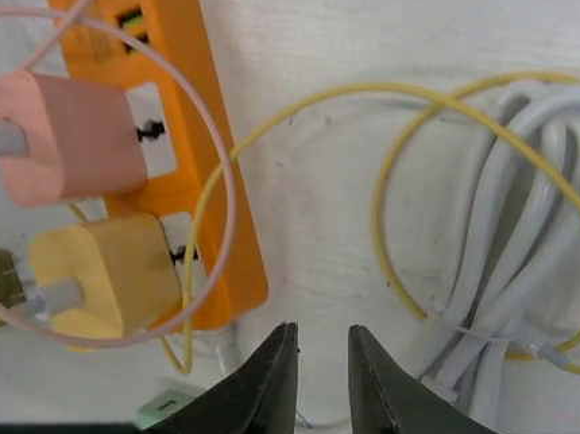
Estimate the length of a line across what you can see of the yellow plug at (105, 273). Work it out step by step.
Real span ~ 4.1 cm
Edge pixels: (90, 221), (123, 335)
Apparent span = sqrt((123 - 90)**2 + (335 - 221)**2) = 119 px
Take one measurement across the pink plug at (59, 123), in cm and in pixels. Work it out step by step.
Real span ~ 4.1 cm
Edge pixels: (48, 76), (78, 198)
Apparent span = sqrt((78 - 48)**2 + (198 - 76)**2) = 126 px
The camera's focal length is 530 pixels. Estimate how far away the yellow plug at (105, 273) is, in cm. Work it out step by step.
Distance = focal length * real span / apparent span = 530 * 4.1 / 119 = 18.3 cm
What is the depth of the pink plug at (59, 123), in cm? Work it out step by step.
Distance = focal length * real span / apparent span = 530 * 4.1 / 126 = 17.2 cm
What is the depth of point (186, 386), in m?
0.27
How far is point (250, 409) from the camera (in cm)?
8.7
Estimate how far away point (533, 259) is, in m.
0.17
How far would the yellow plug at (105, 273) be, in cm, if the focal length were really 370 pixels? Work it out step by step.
Distance = focal length * real span / apparent span = 370 * 4.1 / 119 = 12.7 cm
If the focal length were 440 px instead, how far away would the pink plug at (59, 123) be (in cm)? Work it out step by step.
Distance = focal length * real span / apparent span = 440 * 4.1 / 126 = 14.3 cm
